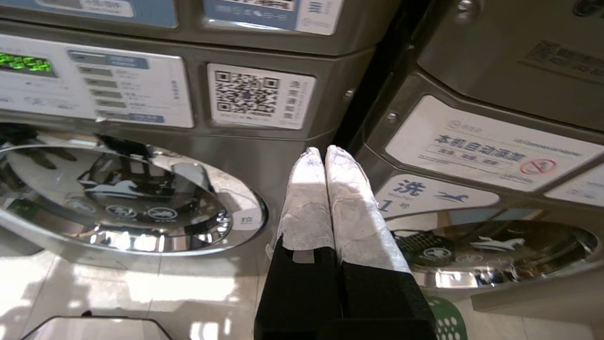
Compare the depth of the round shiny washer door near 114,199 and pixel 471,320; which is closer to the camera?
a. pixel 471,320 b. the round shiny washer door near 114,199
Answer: b
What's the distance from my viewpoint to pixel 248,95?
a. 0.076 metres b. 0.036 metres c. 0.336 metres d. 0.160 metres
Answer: c
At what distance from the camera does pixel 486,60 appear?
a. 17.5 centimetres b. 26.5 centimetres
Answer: b
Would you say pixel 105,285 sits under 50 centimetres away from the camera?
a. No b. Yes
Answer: a
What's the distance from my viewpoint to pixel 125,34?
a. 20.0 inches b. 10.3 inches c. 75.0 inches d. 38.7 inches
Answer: b
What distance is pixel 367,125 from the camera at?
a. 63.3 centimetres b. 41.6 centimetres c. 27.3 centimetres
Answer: b
